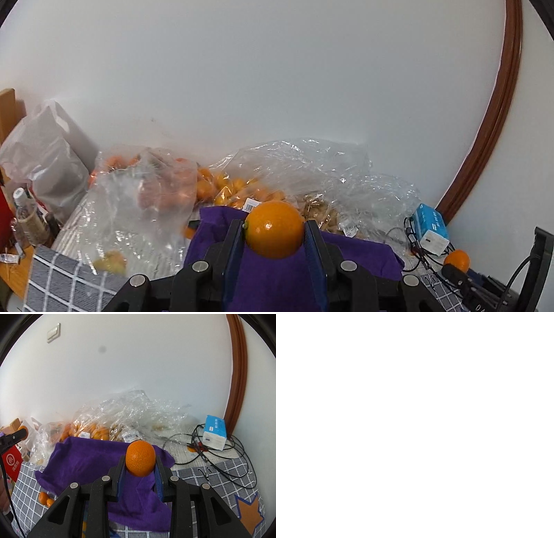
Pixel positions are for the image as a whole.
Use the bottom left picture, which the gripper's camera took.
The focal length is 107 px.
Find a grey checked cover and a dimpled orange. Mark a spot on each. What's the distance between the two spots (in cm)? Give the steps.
Grey checked cover: at (215, 479), depth ≈ 21.4 cm
Dimpled orange: at (140, 458), depth ≈ 9.7 cm
Offset across the image ≈ 23.3 cm
Depth offset = 21.4 - 9.7 = 11.7 cm
Distance = √(offset across the image² + depth offset²) = √(23.3² + 11.7²) = 26.1 cm
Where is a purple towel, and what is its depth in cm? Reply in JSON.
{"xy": [90, 462], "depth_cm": 29.2}
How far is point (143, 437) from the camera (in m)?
0.330
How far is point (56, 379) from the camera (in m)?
0.335
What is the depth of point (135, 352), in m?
0.297
